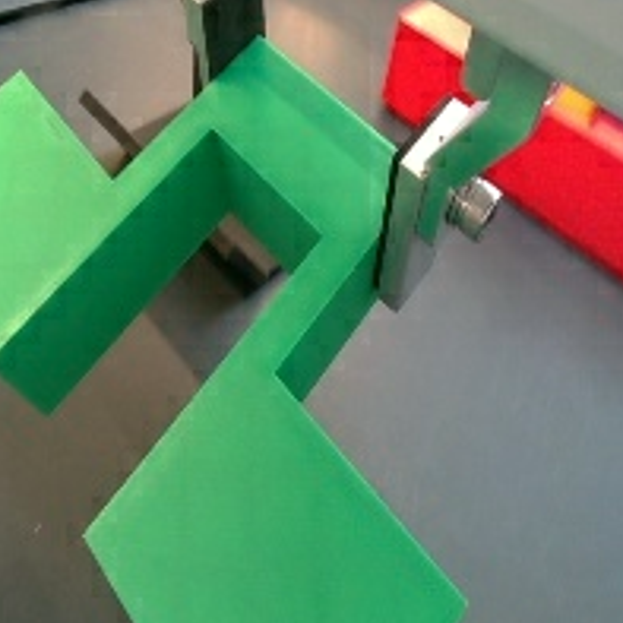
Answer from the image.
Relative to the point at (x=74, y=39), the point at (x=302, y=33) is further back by 70 mm.
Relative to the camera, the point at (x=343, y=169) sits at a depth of 141 mm.
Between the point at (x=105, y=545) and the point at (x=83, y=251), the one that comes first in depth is the point at (x=105, y=545).
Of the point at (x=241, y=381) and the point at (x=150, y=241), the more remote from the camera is the point at (x=150, y=241).
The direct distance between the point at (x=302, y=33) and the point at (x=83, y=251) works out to 343 mm.
